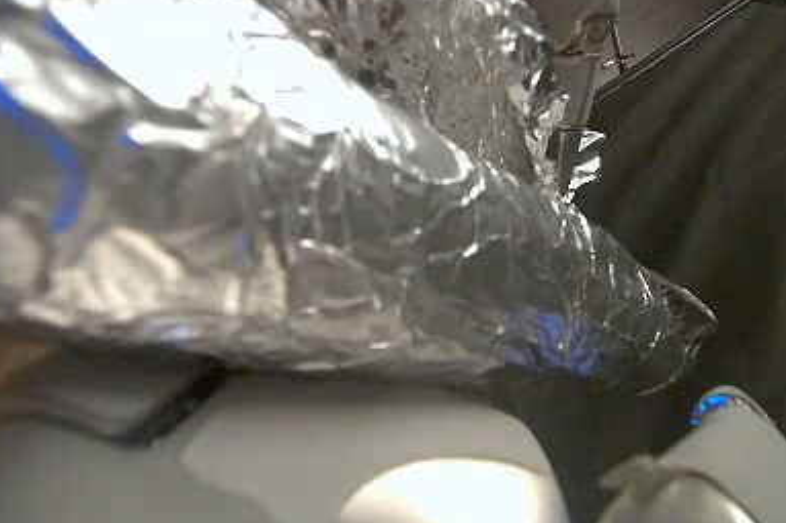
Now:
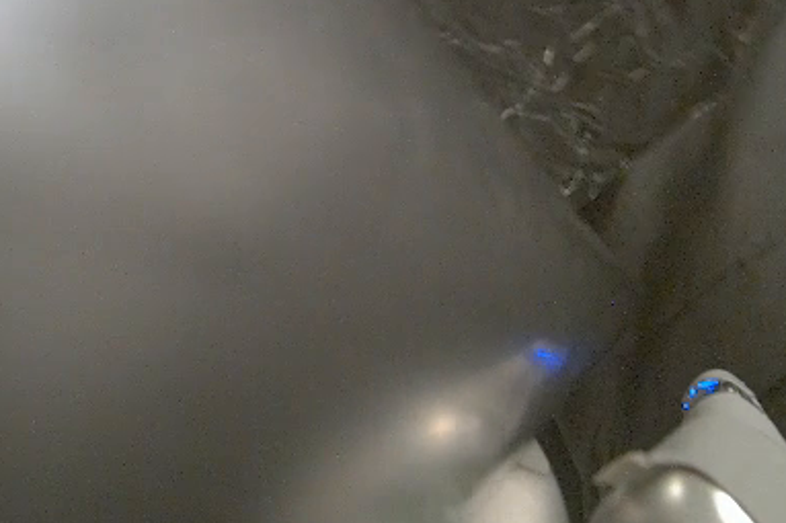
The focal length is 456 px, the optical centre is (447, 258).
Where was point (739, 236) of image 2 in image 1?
[777, 372]
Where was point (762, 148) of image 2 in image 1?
out of view
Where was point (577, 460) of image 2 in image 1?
out of view
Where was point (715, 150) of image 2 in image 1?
[756, 277]
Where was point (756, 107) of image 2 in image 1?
out of view
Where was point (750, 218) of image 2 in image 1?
out of view
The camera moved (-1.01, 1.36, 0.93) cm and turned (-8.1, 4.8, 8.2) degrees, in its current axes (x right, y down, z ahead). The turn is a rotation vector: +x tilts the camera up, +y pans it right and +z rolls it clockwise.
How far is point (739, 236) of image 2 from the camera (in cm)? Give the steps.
Same point in image 1: (777, 372)
Lens distortion: small, but non-square pixels can throw off triangulation
Estimated depth ≈ 47.2 cm
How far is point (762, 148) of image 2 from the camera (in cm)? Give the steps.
Same point in image 1: out of view, so can't triangulate
Estimated depth ≈ 50.7 cm
